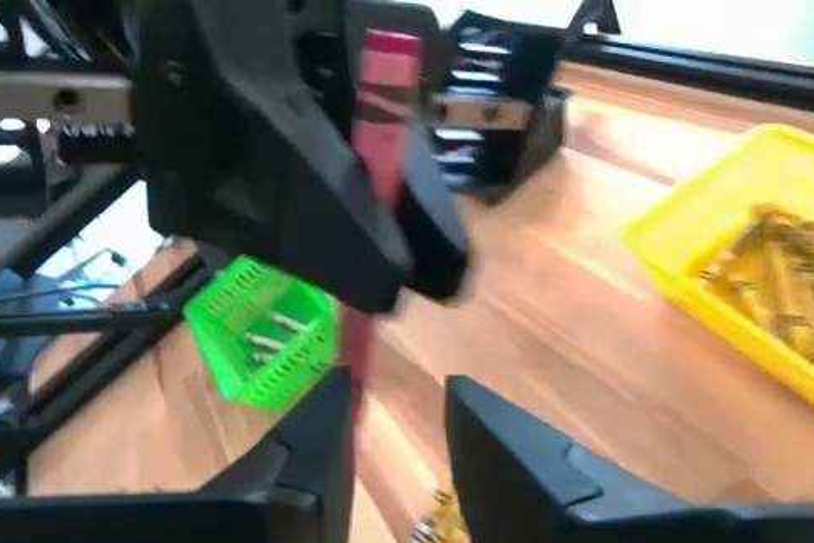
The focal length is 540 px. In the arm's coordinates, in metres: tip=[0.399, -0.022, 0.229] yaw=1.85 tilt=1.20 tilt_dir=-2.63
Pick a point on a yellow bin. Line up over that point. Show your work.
Yellow bin: pixel (788, 167)
Going straight down, the gripper lands: below the picture
Offset right in the picture: about 0.166 m
Offset up in the picture: about 0.216 m
Picture right, in the arm's axes = (cos(yaw), sin(yaw)) = (cos(1.85), sin(1.85)) = (-0.276, 0.961)
Picture up, in the arm's axes = (-sin(yaw), cos(yaw)) = (-0.961, -0.276)
Move = offset right * picture right + offset up * picture up = 0.166 * (-0.276, 0.961) + 0.216 * (-0.961, -0.276) = (-0.253, 0.100) m
Goal = tip + move = (0.399, -0.022) + (-0.253, 0.100) = (0.146, 0.078) m
Distance to move = sqrt((-0.253)^2 + 0.100^2) = 0.272 m
Lined up before the move (within 0.02 m)? 0.272 >= 0.02, so no
